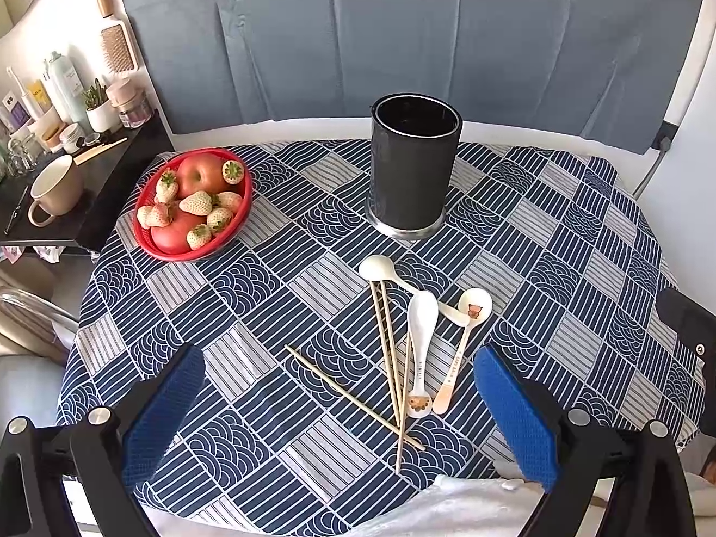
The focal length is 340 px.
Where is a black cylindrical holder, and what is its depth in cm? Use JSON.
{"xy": [424, 156], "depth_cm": 34.5}
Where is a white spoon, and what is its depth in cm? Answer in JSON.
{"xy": [424, 306], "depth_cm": 36.4}
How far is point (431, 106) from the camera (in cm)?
38.4
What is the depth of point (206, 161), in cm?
41.1
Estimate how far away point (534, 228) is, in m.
0.451
